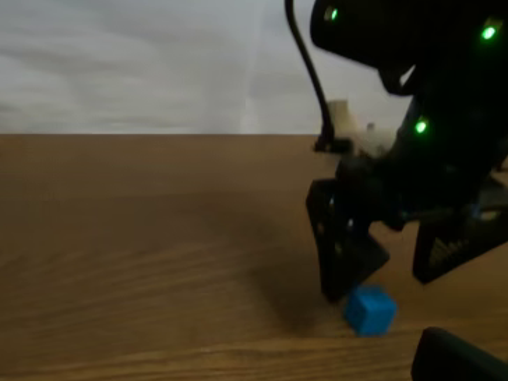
the blue cube measured width (millimetres): 37
the blue cube depth estimate (millimetres): 341
